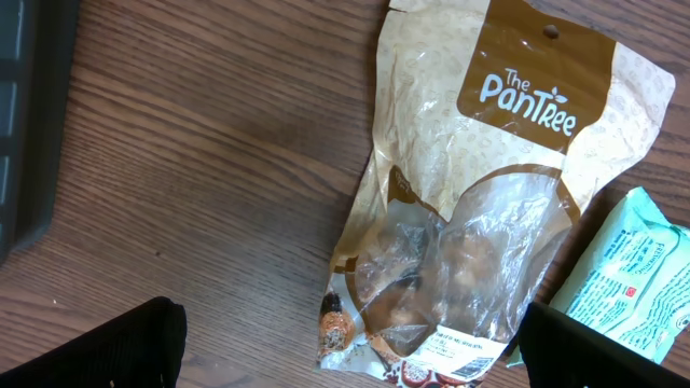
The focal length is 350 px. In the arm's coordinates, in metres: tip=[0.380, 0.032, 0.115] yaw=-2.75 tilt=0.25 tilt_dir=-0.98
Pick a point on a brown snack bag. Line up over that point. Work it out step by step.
Brown snack bag: pixel (521, 101)
Where the gripper would land: (354, 212)
Error right in the picture: about 0.075 m
Error up in the picture: about 0.062 m
Picture right, in the arm's axes = (cos(yaw), sin(yaw)) = (cos(-2.75), sin(-2.75)) = (-0.924, -0.382)
Picture up, in the arm's axes = (-sin(yaw), cos(yaw)) = (0.382, -0.924)
Move = error right * picture right + error up * picture up = 0.075 * (-0.924, -0.382) + 0.062 * (0.382, -0.924) = (-0.046, -0.086) m
New position = tip + move = (0.380, 0.032) + (-0.046, -0.086) = (0.334, -0.054) m
Length of the move = sqrt((-0.046)^2 + (-0.086)^2) = 0.098 m
Lined up already (within 0.02 m)? 0.098 >= 0.02, so no
